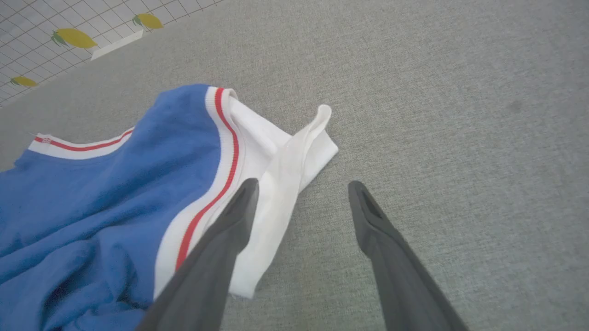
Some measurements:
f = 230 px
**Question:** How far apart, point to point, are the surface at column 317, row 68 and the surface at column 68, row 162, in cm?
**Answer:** 25.0 centimetres

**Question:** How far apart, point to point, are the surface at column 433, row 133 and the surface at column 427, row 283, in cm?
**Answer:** 11.4 centimetres

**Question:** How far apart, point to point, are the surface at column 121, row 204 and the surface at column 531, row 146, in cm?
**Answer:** 27.7 centimetres

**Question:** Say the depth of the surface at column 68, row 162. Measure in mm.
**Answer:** 210 millimetres

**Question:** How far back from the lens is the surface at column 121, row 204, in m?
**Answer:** 0.165 metres

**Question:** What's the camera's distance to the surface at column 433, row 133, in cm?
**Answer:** 14.6 centimetres

